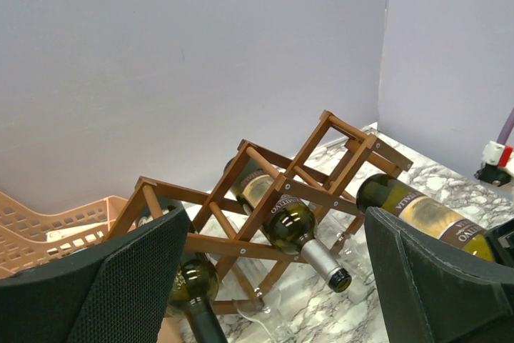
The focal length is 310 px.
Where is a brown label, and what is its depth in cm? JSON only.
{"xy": [462, 230], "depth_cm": 34.0}
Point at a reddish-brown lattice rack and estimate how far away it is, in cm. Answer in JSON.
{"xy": [322, 189], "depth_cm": 45.1}
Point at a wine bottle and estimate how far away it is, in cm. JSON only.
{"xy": [383, 192], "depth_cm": 43.2}
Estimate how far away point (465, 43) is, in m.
0.657
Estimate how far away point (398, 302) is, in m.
0.107
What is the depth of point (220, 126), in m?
0.704
